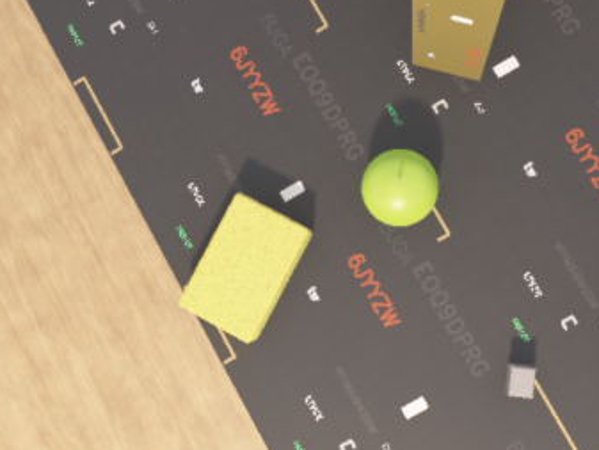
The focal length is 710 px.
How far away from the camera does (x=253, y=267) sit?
0.598 metres

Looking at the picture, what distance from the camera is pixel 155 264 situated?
4.617 ft

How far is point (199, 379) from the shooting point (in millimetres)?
1372

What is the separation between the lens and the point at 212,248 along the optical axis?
60.5cm

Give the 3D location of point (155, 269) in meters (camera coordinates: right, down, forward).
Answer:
(-0.280, 0.088, 1.406)

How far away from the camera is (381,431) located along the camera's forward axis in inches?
23.64

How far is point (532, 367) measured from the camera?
57.2 centimetres

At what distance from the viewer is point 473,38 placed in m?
0.521

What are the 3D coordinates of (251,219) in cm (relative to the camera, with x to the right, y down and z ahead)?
(-4.0, -0.4, 60.2)

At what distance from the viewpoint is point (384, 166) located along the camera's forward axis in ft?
1.858

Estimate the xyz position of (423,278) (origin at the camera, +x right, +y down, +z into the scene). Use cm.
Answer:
(10.8, 4.6, 60.6)

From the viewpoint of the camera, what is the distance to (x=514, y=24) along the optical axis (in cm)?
61.4
